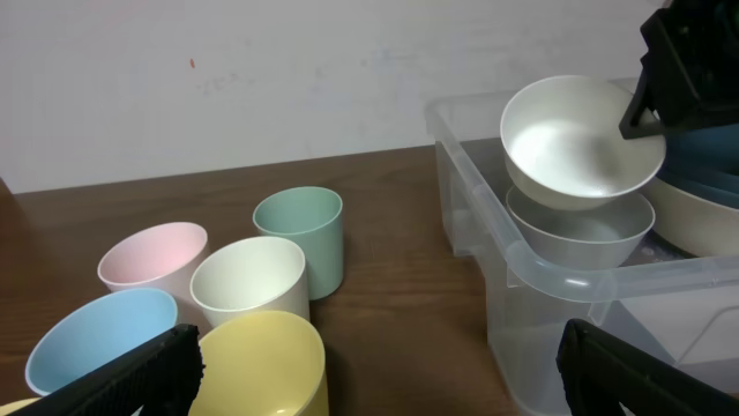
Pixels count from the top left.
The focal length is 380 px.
Input: What's the range from the camera to point column 12, row 290 (centimeters)?
Output: 39.2
Input: What's the range from the camera to point column 268, row 371 (centimeters)?
Output: 23.2
Input: What's the range from the camera to point column 246, row 324 (centimeters)?
Output: 22.0
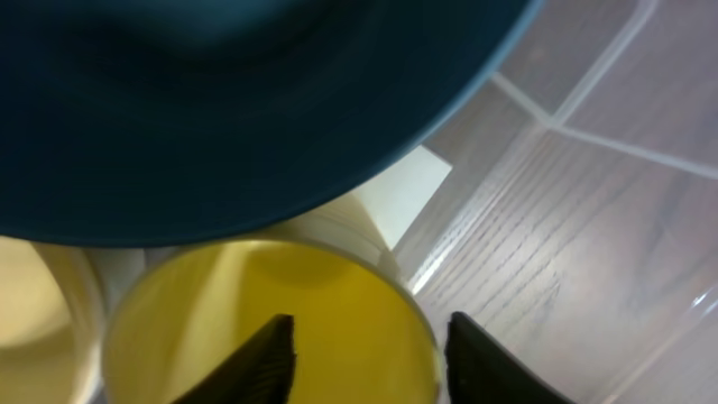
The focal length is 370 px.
Input: What's the range from the camera to point column 493, row 286 (centimeters)?
Output: 18.5
Input: What's the range from the camera to point column 617, row 139 (centimeters)?
Output: 17.0
Input: What's the range from the camera to point column 598, row 249 (centimeters)?
Output: 18.4
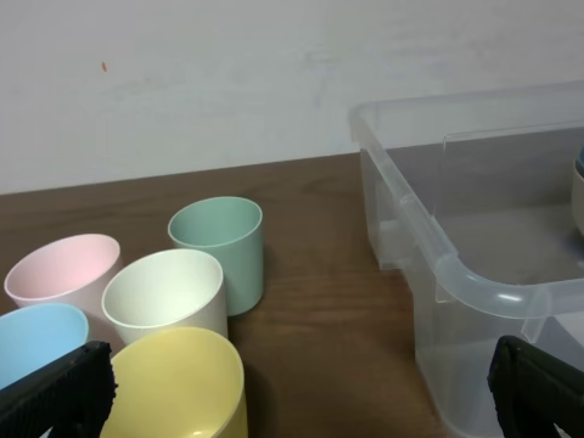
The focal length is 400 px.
Input: What's the range from the camera to point column 368, row 93 (centimeters)?
Output: 55.7
Input: What's the range from the camera to point column 550, row 353 (centimeters)?
Output: 17.9
Input: What's the range from the camera to point column 189, row 398 (centimeters)?
Output: 23.5
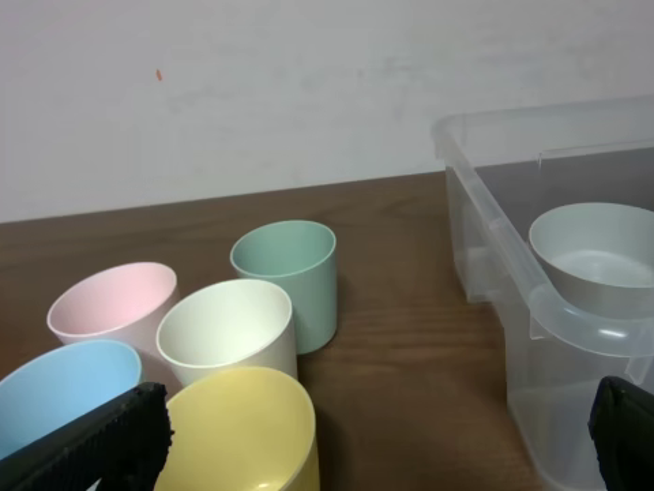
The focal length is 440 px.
Input: What's the range from the camera to point column 623, row 29 (centimeters)?
Output: 49.0
Input: What's the range from the camera to point column 199, row 412 (centimeters)?
Output: 22.5
Input: What's the range from the camera to point column 563, row 288 (centimeters)?
Output: 29.2
